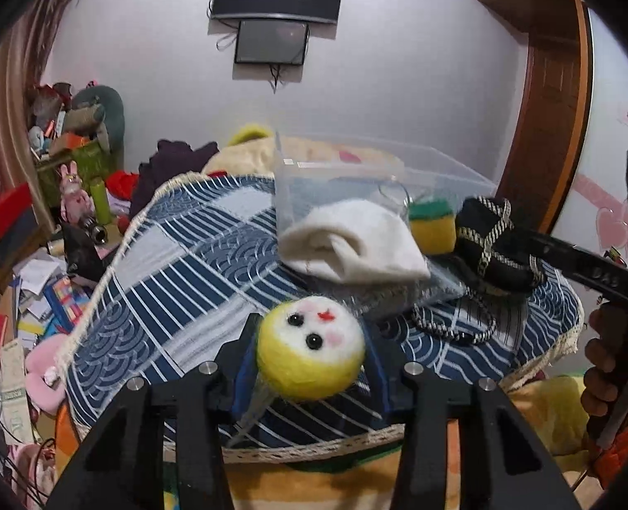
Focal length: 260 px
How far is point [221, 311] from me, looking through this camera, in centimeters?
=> 16.7
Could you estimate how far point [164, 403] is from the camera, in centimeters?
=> 5.8
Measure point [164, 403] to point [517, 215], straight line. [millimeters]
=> 275
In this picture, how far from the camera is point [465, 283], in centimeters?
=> 17.0
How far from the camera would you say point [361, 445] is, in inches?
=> 4.7
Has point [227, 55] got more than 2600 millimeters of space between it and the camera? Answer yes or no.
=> no
